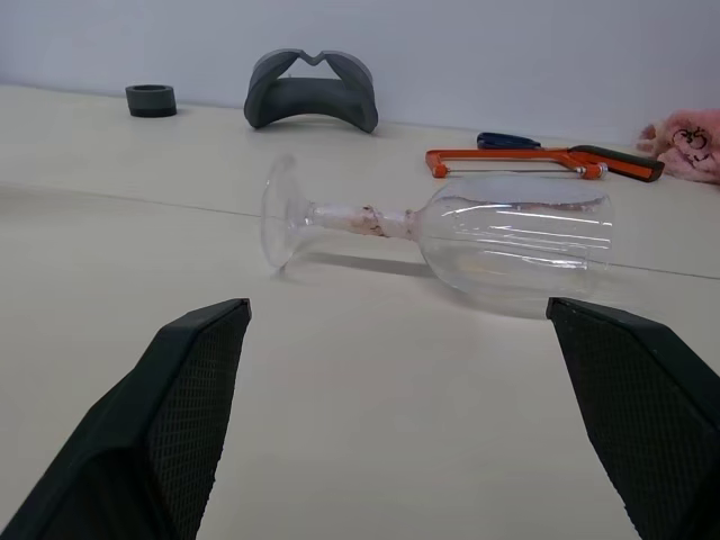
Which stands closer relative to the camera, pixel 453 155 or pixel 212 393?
pixel 212 393

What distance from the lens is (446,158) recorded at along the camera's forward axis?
479 mm

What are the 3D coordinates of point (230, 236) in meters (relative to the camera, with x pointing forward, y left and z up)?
(0.303, 0.085, 0.024)

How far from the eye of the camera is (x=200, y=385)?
0.238ft

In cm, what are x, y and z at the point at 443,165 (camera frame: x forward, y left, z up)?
(44.0, -9.0, 10.5)

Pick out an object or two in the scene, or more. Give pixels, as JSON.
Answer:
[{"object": "wine glass", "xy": [473, 231]}]

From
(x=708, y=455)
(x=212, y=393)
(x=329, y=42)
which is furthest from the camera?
(x=329, y=42)

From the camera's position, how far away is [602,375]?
81 millimetres

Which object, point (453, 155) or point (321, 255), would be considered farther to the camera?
point (453, 155)

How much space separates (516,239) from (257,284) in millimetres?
147

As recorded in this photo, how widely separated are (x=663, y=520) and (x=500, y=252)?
7.35 inches

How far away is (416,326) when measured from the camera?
22.7cm

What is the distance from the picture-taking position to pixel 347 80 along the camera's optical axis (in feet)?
1.821

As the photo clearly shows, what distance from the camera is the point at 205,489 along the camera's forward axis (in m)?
0.074

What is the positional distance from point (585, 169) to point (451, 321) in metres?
0.331

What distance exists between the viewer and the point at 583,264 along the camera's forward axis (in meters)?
0.249

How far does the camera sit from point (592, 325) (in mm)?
85

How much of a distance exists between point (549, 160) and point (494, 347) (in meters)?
0.363
